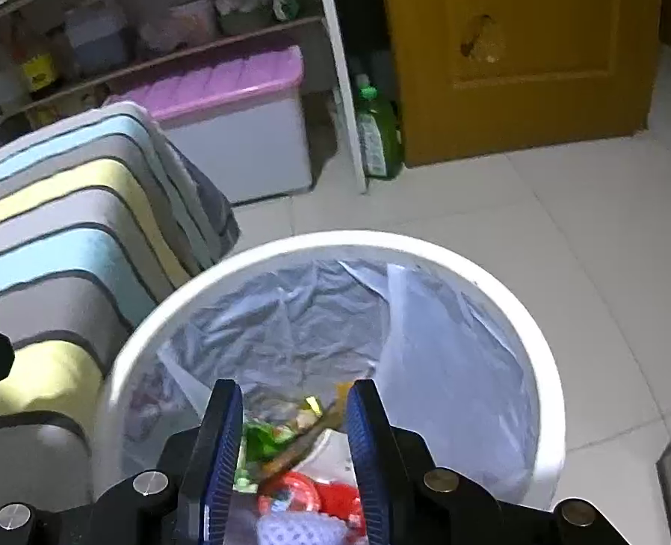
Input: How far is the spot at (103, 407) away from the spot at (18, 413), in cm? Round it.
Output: 5 centimeters
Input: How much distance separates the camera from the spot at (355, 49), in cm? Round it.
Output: 106 centimeters
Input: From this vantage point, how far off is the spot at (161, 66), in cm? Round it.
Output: 112 centimeters
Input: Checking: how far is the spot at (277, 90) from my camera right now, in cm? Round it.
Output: 93 centimeters
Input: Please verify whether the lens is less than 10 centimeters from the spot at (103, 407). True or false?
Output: False
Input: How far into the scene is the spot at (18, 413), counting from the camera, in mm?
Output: 178 millimeters
